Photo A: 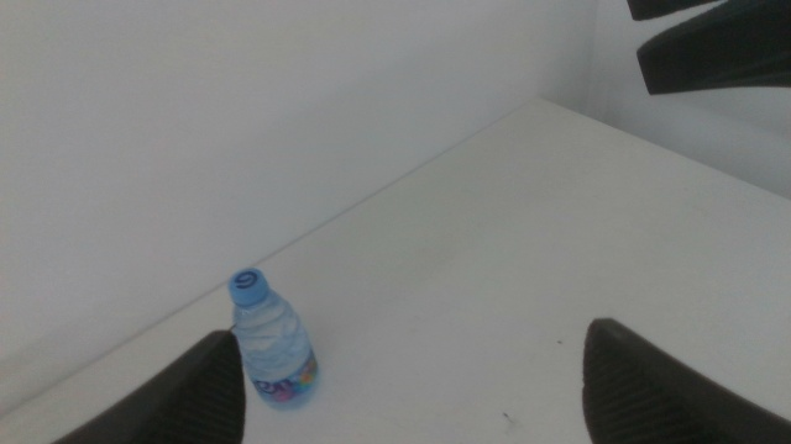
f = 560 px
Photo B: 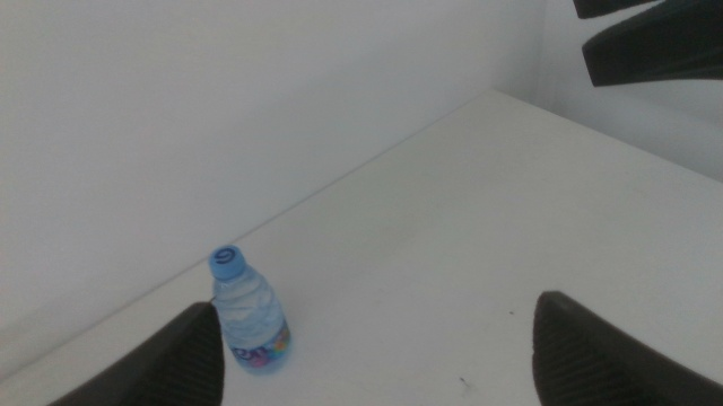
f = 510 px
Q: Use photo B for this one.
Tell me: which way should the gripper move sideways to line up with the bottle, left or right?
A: left
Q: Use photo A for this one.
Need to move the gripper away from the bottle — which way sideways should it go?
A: right
